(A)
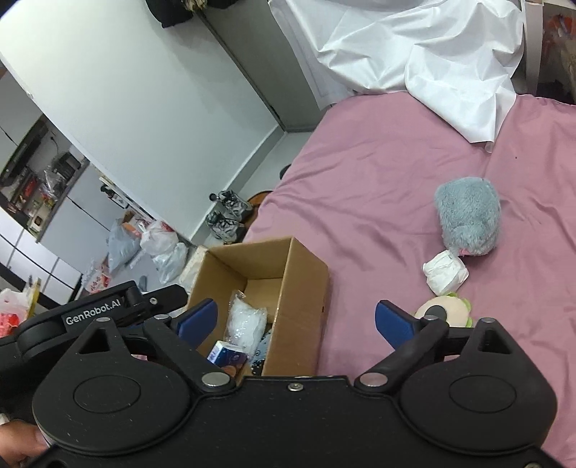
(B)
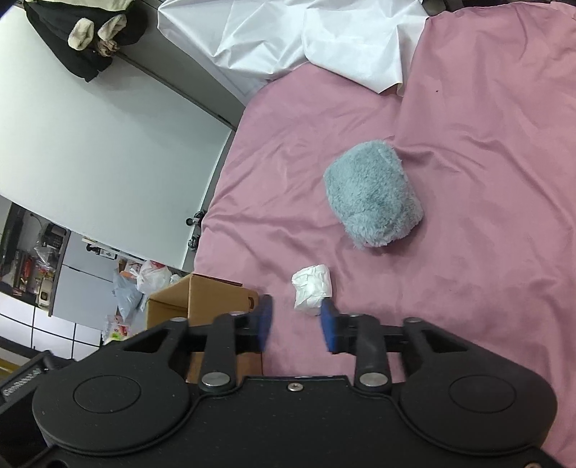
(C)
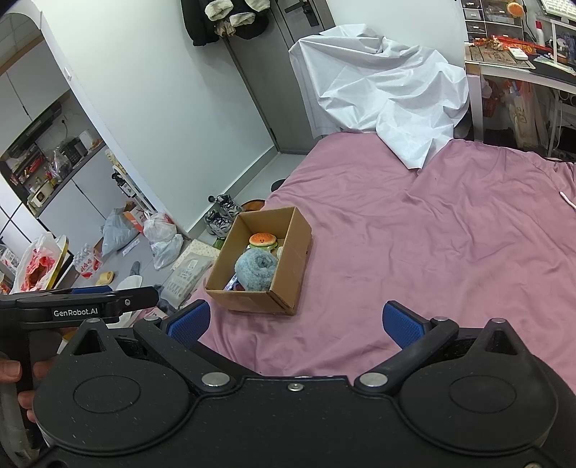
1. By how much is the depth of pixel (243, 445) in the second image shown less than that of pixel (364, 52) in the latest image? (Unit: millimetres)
740
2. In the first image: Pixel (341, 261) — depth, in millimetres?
353
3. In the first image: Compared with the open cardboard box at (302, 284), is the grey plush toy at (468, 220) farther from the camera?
No.
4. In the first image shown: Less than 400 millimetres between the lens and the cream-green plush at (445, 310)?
Yes.
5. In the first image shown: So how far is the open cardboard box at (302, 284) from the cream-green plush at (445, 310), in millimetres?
149
